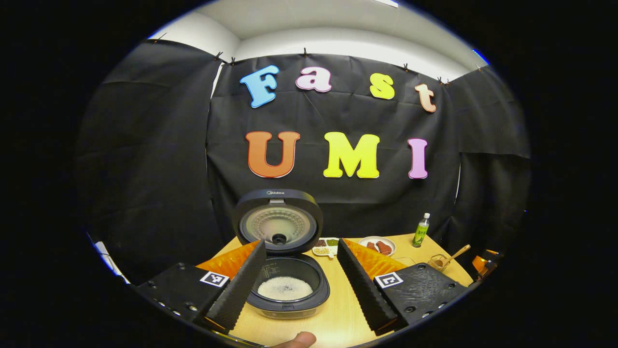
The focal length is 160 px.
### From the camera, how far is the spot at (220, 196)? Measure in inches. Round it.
34 inches

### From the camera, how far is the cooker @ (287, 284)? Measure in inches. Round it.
14 inches

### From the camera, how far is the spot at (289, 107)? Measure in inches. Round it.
33 inches

